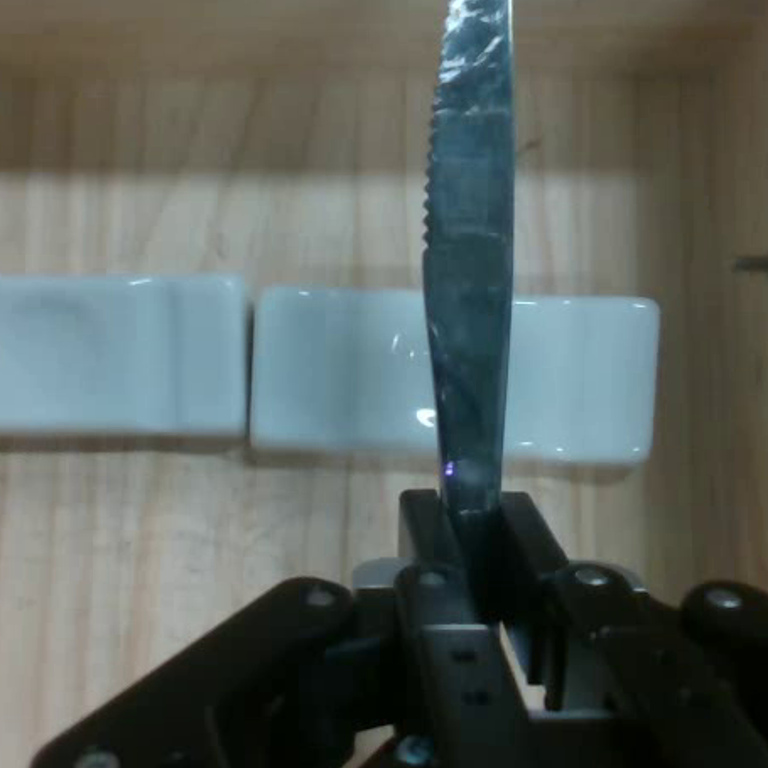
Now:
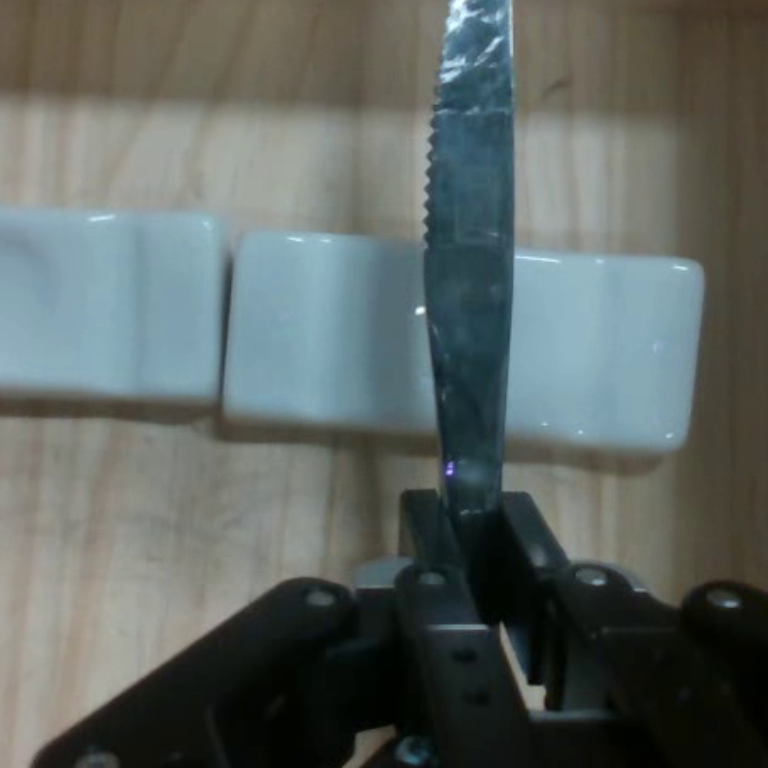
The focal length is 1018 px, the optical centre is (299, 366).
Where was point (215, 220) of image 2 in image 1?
[236, 279]
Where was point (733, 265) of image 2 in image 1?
[687, 298]
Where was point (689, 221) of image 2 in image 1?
[648, 261]
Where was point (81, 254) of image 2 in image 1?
[125, 313]
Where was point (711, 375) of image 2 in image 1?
[671, 395]
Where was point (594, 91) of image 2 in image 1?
[561, 151]
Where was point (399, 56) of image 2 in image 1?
[390, 127]
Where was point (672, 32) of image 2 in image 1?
[628, 96]
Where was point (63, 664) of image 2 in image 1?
[122, 665]
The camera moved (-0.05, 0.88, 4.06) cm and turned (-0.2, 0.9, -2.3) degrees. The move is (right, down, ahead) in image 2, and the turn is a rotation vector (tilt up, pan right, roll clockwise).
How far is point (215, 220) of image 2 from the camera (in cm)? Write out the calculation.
Same point in image 1: (236, 279)
Lens distortion: small
With the camera's turn undone = (236, 279) rotated by (0.2, -0.9, 2.3) degrees = (224, 273)
Disparity in y = 273 - 220 = 53 px
Pixels from centre = 273 - 366 = -93 px
Depth = (focal length * move down - pixels from centre * move ahead) / disparity = (1018 * 0.88 - (-93) * 4.06) / 53 = (895.84 - (-377.58)) / 53 = 1273.42 / 53 = 24.0 cm
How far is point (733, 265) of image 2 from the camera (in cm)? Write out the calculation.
Same point in image 1: (687, 298)
Lens distortion: small
With the camera's turn undone = (687, 298) rotated by (0.2, -0.9, 2.3) degrees = (671, 310)
Disparity in x = 671 - 733 = -62 px
Pixels from centre = 671 - 299 = 372 px
Depth = (focal length * move right - pixels from centre * move ahead) / disparity = (1018 * (-0.05) - 372 * 4.06) / (-62) = (-50.9 - 1510.32) / (-62) = -1561.22 / (-62) = 25.2 cm
